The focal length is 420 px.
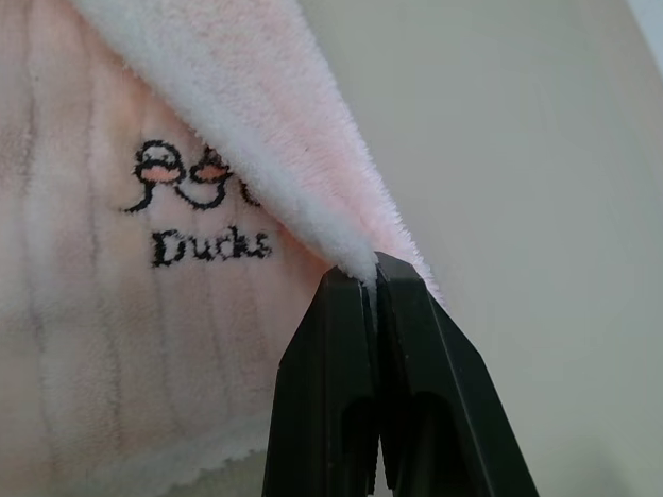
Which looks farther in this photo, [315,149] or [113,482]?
[315,149]

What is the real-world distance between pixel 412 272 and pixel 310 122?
5.4 cm

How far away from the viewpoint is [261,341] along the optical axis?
0.098m

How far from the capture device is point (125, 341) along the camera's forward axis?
86mm

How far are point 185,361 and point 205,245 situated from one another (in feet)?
0.087

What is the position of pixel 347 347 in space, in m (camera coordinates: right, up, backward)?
(0.003, -0.015, -0.065)

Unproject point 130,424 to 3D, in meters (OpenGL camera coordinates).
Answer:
(-0.040, -0.035, -0.083)

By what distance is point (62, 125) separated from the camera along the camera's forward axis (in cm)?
9.1

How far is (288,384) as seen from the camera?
63 millimetres

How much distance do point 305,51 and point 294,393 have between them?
97mm

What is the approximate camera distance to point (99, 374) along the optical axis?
0.082 m

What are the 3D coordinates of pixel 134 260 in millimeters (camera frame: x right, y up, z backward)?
(-44, -3, -91)

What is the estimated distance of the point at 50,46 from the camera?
3.62 inches

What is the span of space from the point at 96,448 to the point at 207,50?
0.092 m

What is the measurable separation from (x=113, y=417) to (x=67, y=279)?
0.029m

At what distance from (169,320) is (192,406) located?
1.9 centimetres

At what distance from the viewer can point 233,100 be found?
4.05 inches

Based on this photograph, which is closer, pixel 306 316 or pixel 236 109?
pixel 306 316

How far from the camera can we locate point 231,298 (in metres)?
0.098

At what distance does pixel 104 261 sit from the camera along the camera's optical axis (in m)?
0.089
